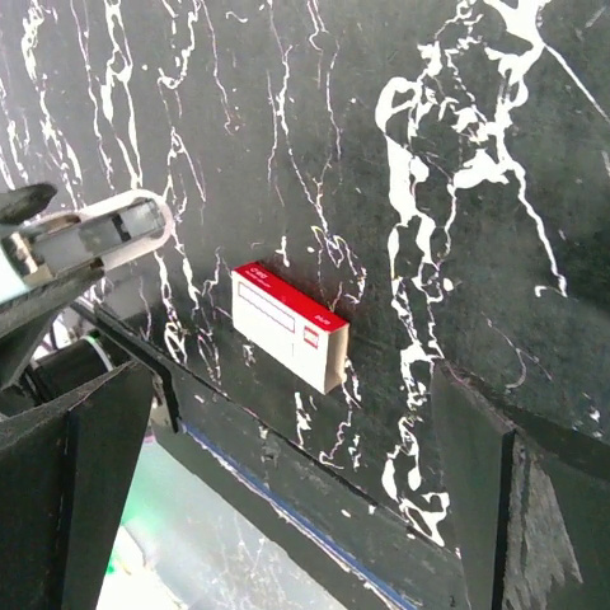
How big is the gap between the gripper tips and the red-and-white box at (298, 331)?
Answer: 11.1cm.
